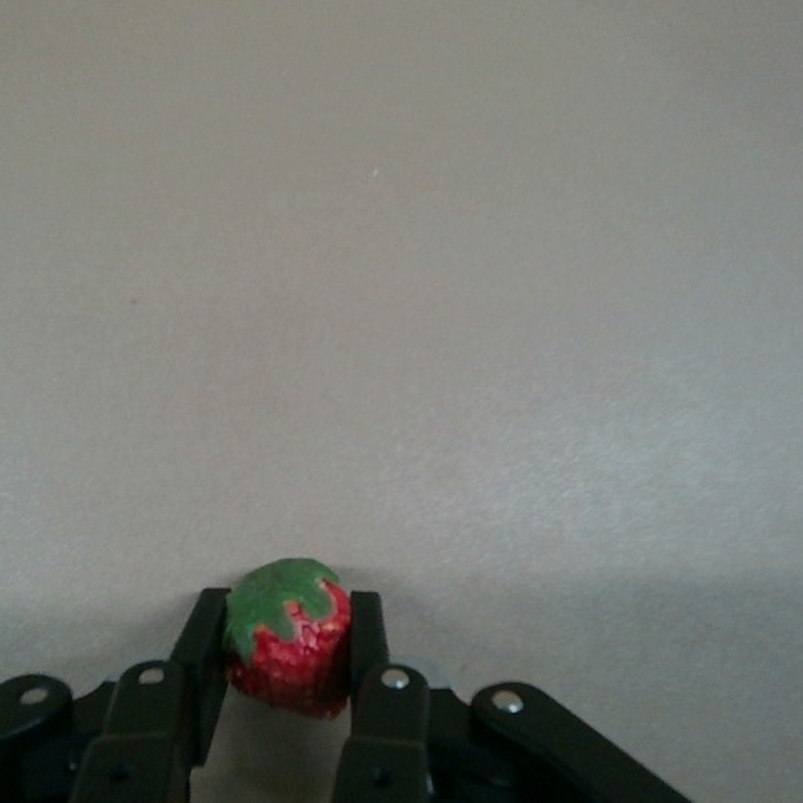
**Question:** Estimate the strawberry @ x=286, y=644's real width, not how big it looks in the image.
Options: 1.7 in | 1.0 in | 0.6 in
**Answer:** 1.0 in

**Question:** In this picture, how far from the camera is the strawberry @ x=286, y=644?
Options: 5.1 in | 9.7 in | 1.4 in | 2.7 in
**Answer:** 5.1 in

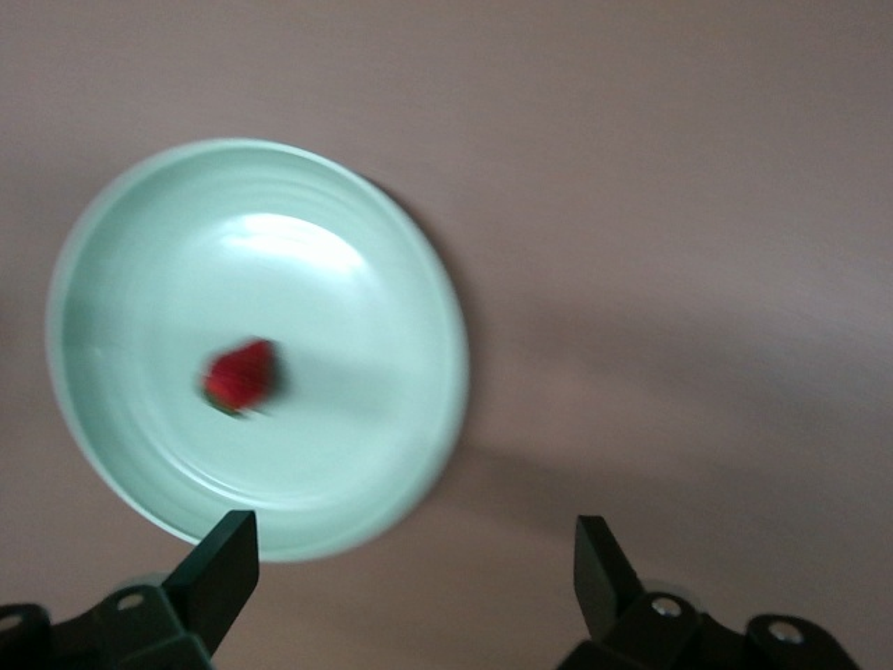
**Question:** Estimate the berry @ x=240, y=376's real width, not how big it looks in the image.
Options: 2.4 in | 1.5 in
**Answer:** 1.5 in

**Question:** In this picture, how far from the camera is the berry @ x=240, y=376?
Options: 2.0 in | 0.9 in | 4.5 in | 9.8 in
**Answer:** 9.8 in

